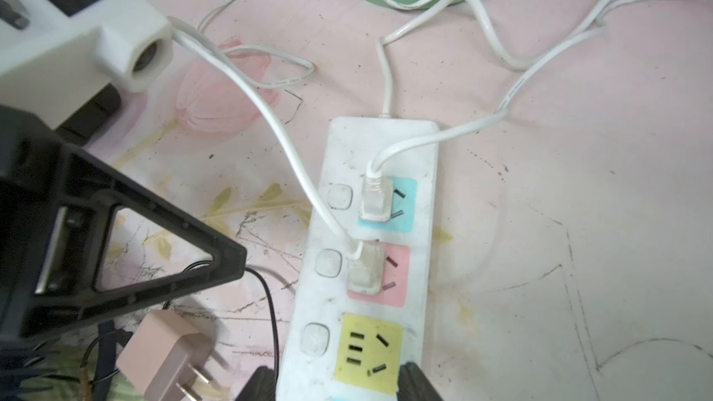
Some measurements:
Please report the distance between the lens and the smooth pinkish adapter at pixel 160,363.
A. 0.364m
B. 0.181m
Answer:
B
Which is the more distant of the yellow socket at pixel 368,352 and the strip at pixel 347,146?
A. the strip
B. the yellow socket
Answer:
A
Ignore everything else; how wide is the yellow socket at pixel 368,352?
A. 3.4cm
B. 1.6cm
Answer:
A
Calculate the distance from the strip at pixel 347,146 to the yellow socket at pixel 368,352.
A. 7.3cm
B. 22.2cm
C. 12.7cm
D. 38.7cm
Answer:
C
